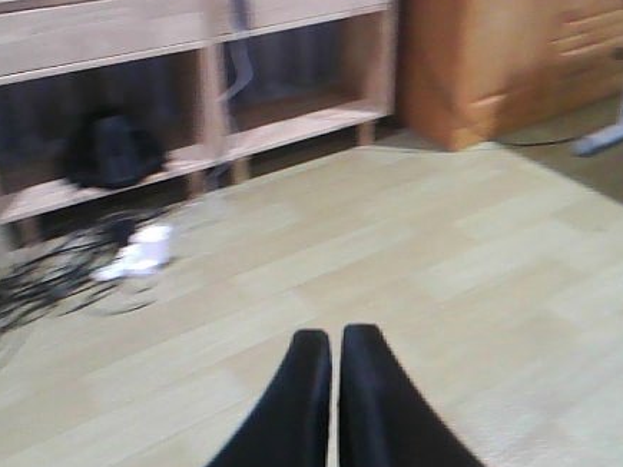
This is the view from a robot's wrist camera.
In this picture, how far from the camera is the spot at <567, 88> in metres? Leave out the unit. 2.38
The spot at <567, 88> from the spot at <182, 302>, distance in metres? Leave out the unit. 1.53
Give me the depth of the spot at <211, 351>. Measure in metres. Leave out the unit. 1.50
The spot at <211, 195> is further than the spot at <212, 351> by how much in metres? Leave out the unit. 0.55
